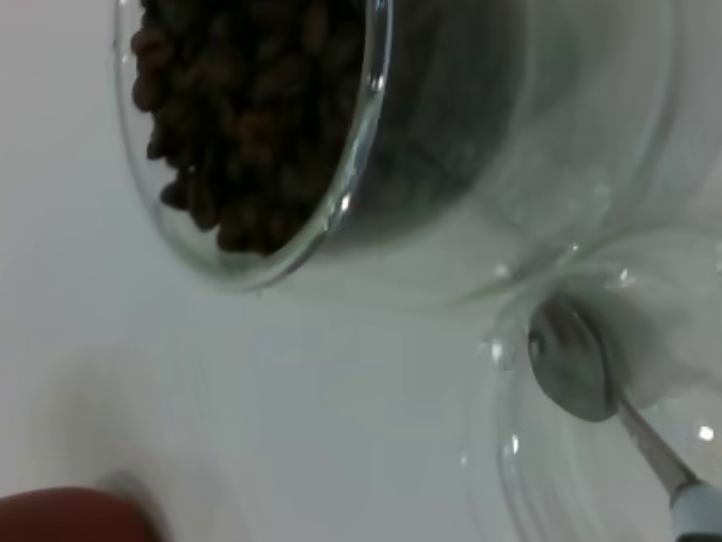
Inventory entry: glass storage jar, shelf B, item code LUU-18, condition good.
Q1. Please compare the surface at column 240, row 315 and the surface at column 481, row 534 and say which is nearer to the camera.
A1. surface at column 481, row 534

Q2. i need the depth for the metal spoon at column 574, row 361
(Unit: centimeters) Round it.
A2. 22

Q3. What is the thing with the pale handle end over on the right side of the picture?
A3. A metal spoon

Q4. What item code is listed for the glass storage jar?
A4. LUU-18

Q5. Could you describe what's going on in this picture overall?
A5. A clear glass container filled with dark brown beans that look like coffee beans sits on a pale surface. Near it is another clear glass vessel with a metal spoon resting in it. Part of a rounded reddish-brown object shows at the edge of the view.

